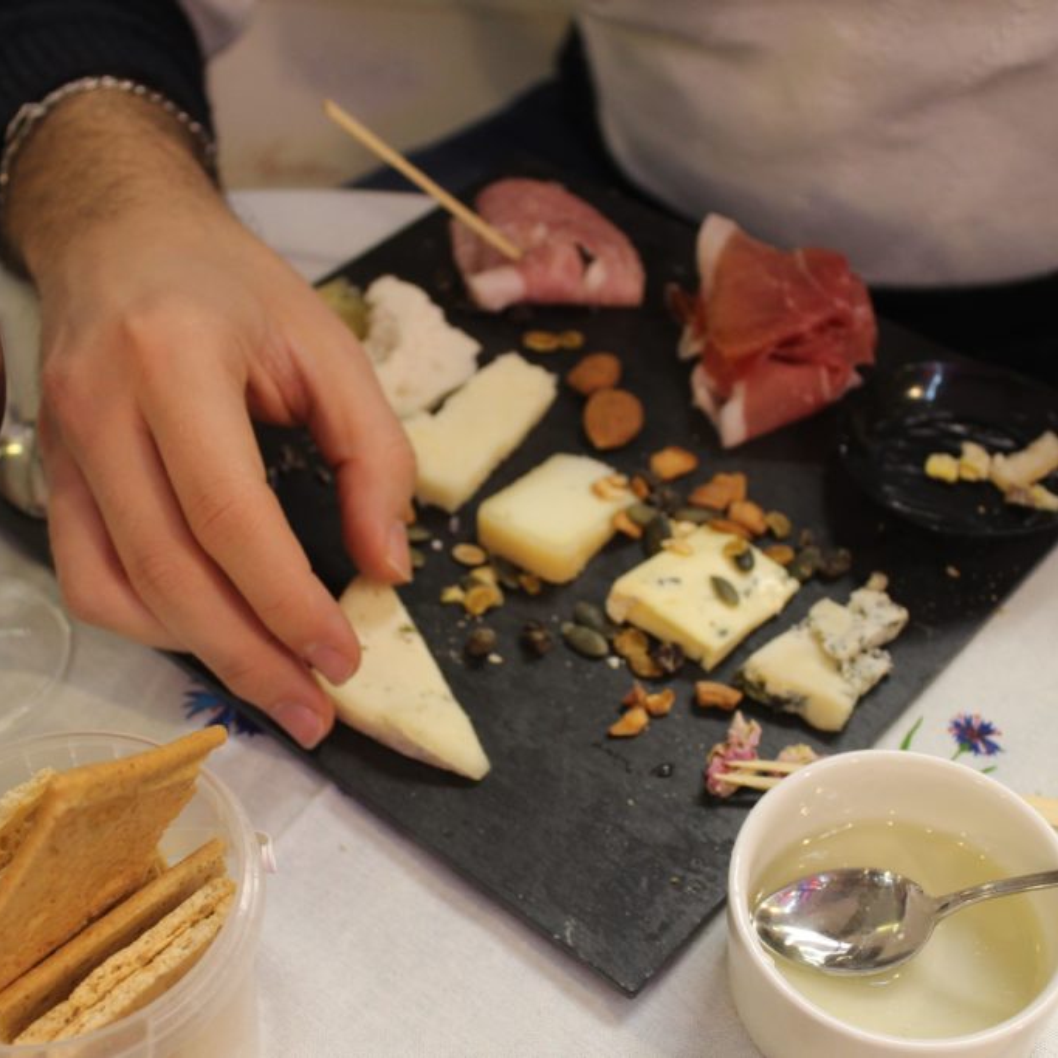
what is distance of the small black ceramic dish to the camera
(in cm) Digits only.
68.1
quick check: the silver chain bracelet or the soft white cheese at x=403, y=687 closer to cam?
soft white cheese
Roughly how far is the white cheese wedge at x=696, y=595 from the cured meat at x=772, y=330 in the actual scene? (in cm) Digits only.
10.9
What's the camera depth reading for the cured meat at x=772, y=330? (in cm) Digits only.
68.1
